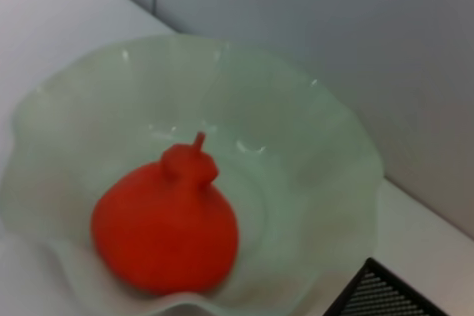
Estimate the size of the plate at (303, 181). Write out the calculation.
True size ≈ 21.1 cm
Edge pixels: (10, 158), (376, 205)
Size in pixels = √((376 - 10)² + (205 - 158)²) = 369 px
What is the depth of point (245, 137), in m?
0.436
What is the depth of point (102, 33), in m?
0.487
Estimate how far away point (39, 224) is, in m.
0.314
